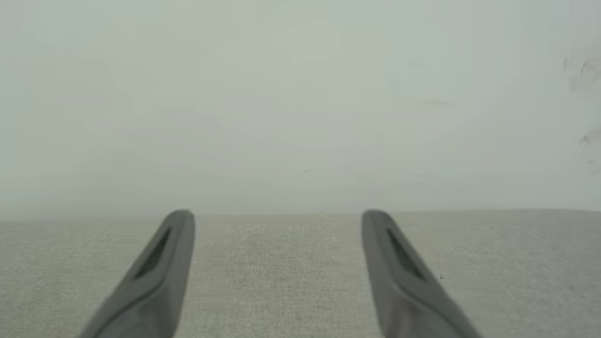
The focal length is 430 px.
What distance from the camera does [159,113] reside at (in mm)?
582

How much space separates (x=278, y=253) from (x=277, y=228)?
0.174 ft

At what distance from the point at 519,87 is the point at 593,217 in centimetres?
19.2

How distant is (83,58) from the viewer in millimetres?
557

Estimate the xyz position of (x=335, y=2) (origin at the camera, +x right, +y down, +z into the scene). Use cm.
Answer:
(4.2, -20.0, 52.6)

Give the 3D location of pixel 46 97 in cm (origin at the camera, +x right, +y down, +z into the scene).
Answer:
(-35.9, -10.2, 57.8)

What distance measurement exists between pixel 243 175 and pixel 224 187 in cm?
3.5

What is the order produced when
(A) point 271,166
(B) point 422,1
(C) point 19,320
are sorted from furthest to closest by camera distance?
(A) point 271,166 → (B) point 422,1 → (C) point 19,320

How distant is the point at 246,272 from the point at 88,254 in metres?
0.153

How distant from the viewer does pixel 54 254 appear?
368 millimetres

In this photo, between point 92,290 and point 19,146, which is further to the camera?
point 19,146

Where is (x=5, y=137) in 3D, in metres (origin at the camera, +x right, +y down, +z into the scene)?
(-0.440, -0.049, 0.602)

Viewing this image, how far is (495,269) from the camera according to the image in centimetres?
33.7

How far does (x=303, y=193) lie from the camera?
2.031 ft

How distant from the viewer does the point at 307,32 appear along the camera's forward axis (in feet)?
1.770

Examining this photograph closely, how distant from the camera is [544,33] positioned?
20.97 inches

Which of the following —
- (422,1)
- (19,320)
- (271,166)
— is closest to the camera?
(19,320)

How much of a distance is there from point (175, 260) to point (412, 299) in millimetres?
50

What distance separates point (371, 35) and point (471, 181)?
0.804 ft

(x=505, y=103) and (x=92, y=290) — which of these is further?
(x=505, y=103)

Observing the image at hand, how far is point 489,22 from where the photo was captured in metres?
0.530

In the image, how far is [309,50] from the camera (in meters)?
0.547
